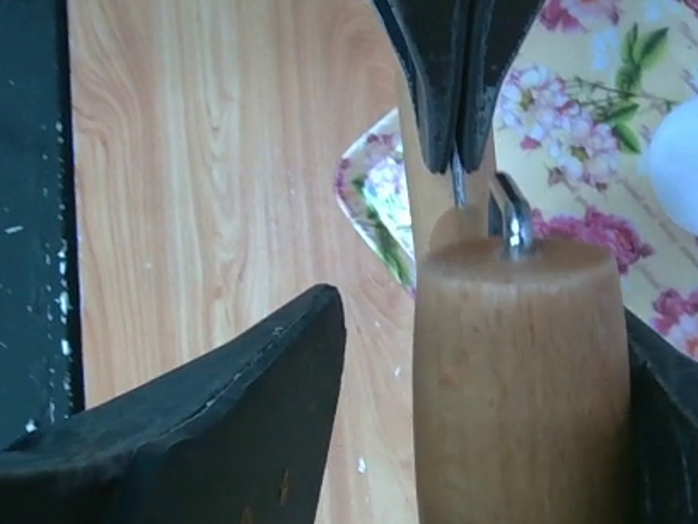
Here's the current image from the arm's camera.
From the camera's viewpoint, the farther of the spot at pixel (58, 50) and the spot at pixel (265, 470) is the spot at pixel (58, 50).
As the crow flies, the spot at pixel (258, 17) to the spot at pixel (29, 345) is 208 millimetres.
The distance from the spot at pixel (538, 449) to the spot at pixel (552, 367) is 12 millimetres.
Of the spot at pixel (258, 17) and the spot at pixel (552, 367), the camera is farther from the spot at pixel (258, 17).
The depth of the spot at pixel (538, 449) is 101 millimetres.
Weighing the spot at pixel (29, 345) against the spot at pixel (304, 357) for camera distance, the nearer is the spot at pixel (304, 357).
